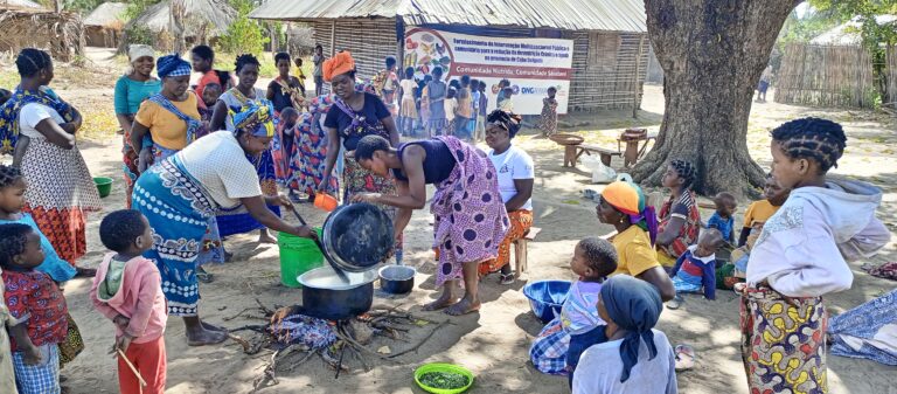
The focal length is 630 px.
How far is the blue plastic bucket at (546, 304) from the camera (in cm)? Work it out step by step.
Edge pixels: (521, 289), (569, 289)
True size ≈ 33.8 cm
Size in the image = 569 − 521 = 48 px
Depth = focal length × true size ÷ size in the image = 630 × 33.8 ÷ 48 = 443.6 cm
